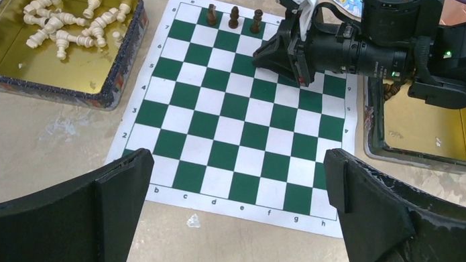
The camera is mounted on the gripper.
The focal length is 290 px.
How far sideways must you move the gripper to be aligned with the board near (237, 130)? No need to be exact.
left: 0.02 m

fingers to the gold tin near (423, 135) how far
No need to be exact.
roughly 0.41 m

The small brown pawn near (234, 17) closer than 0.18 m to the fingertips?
no

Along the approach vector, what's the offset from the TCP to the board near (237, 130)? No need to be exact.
roughly 0.17 m

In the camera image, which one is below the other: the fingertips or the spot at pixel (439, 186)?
the spot at pixel (439, 186)

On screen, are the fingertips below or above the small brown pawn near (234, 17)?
below

